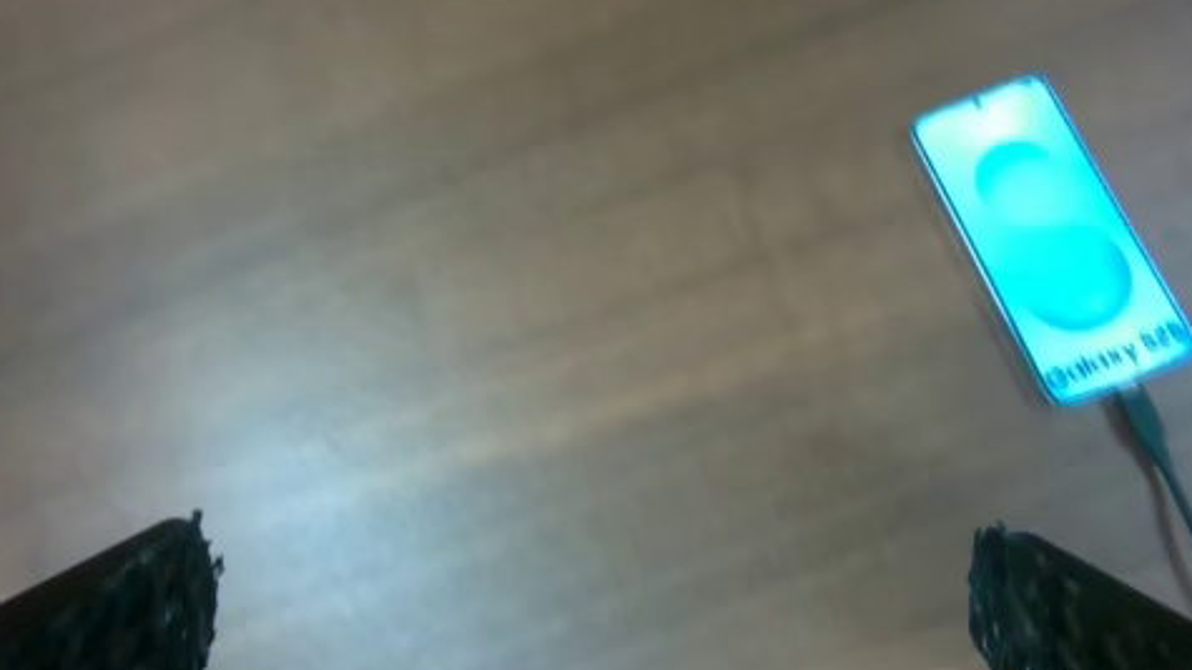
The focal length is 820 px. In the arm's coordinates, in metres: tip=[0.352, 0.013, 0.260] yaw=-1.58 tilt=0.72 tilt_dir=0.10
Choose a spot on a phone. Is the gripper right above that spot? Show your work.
Phone: at (1095, 317)
Where the gripper would land: (667, 515)
Offset right in the picture ≈ 0.190 m
Offset up in the picture ≈ 0.085 m
Picture right, in the arm's axes = (cos(yaw), sin(yaw)) = (cos(-1.58), sin(-1.58)) = (-0.009, -1.000)
Picture up, in the arm's axes = (-sin(yaw), cos(yaw)) = (1.000, -0.009)
Move = offset right × picture right + offset up × picture up = 0.190 × (-0.009, -1.000) + 0.085 × (1.000, -0.009) = (0.083, -0.191) m
Goal = tip + move = (0.352, 0.013) + (0.083, -0.191) = (0.435, -0.178) m
Distance to move = √(0.083² + (-0.191)²) = 0.208 m
Lined up (within 0.02 m)? 0.208 ≥ 0.02, so no
